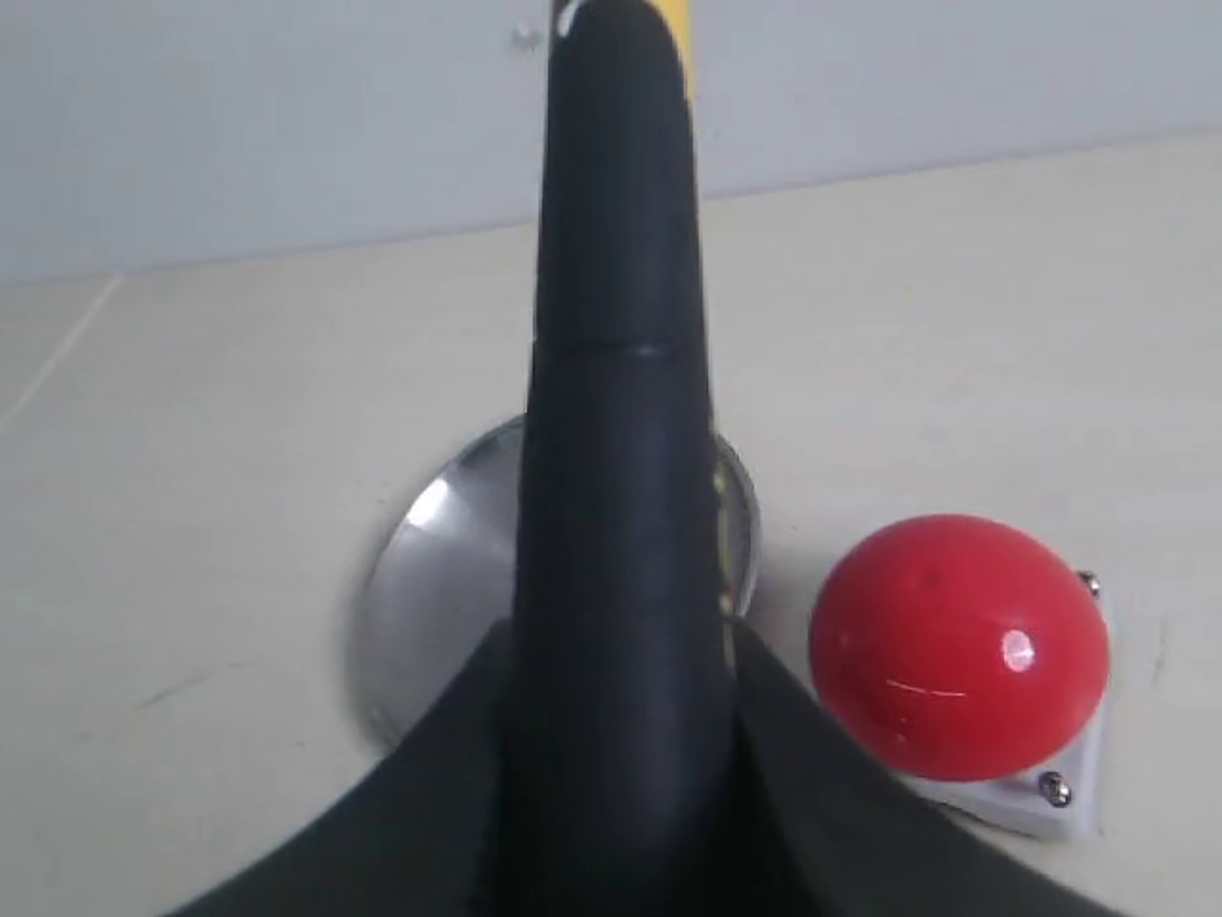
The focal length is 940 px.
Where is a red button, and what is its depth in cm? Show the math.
Position in the image: (955, 640)
Opposite edges: (959, 514), (959, 782)
Size in the image = 782 - 514 = 268 px
Actual size: about 8.3 cm
Depth = focal length * actual size / size in the image = 940 * 8.3 / 268 = 29.1 cm
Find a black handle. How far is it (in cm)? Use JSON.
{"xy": [615, 497], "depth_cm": 8.7}
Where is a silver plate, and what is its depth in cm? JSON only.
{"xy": [443, 575], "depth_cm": 47.1}
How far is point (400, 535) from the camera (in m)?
0.490
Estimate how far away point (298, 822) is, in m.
0.424
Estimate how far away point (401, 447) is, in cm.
56.1
